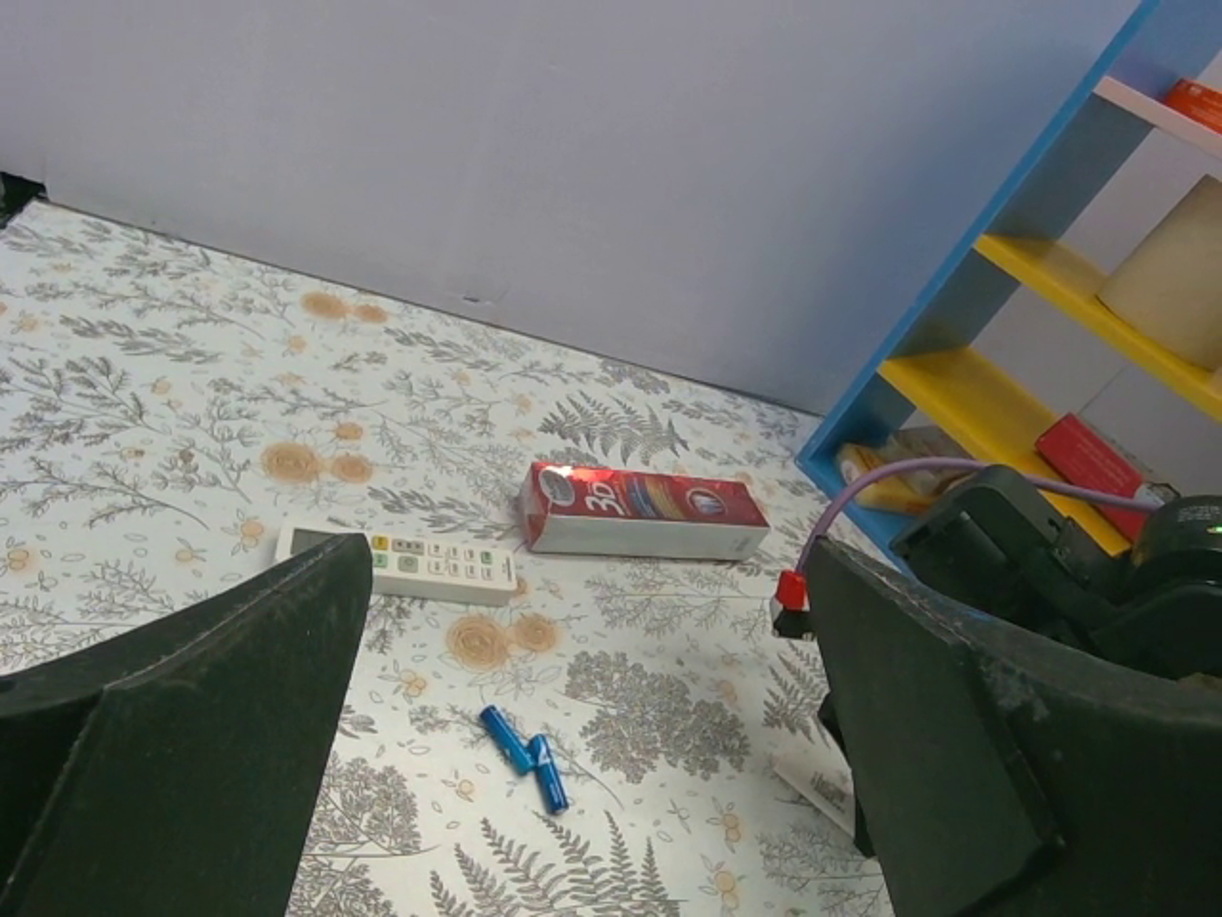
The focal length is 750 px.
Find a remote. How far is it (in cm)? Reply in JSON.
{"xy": [443, 568], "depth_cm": 47.6}
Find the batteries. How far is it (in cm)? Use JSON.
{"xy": [550, 774], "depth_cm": 41.6}
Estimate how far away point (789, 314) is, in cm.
81.7
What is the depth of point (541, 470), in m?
0.553
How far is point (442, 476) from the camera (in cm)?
56.4
